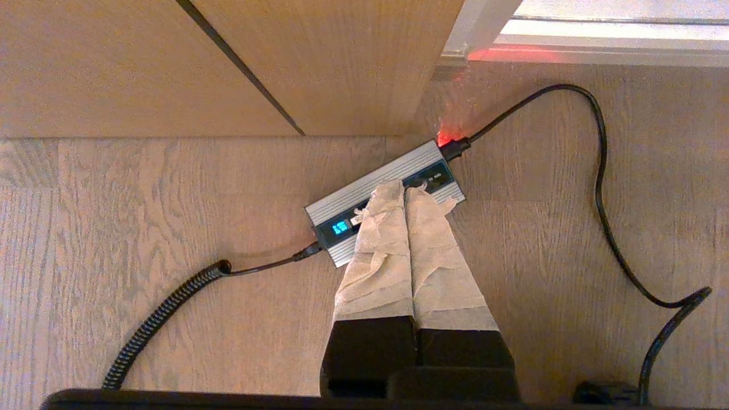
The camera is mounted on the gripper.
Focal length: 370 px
the floor at (142, 228) camera depth = 0.60 m
deeper object, the point at (630, 202) vs the point at (83, 124) = The point at (630, 202)
depth of the point at (241, 66) = 0.30 m
the point at (376, 132) distance from viewpoint = 0.55 m
camera depth of the grey box at (347, 199) = 0.54 m
